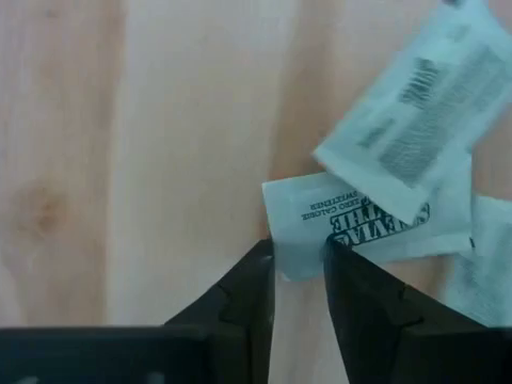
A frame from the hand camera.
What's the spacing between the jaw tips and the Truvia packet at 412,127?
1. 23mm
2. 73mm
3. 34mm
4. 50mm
4
